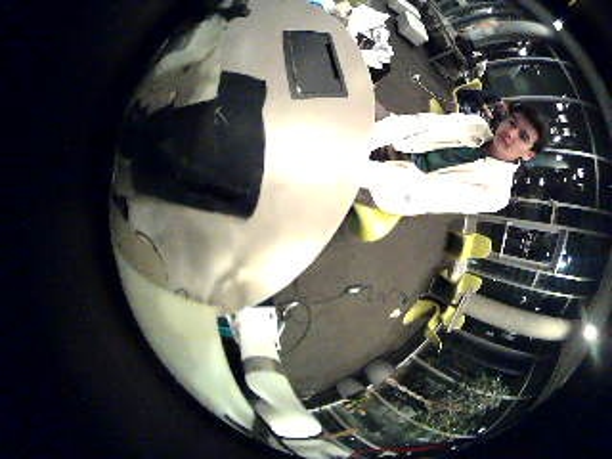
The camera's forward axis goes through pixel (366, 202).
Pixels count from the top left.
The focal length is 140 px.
the surface at (327, 117) distance from lens = 271 millimeters
further back: the surface at (249, 180) or the surface at (257, 308) = The surface at (257, 308)
the surface at (314, 132) distance from lens = 259 millimeters
the surface at (461, 276) depth = 2190 millimeters
which farther the surface at (406, 285) or the surface at (291, 236) = The surface at (406, 285)
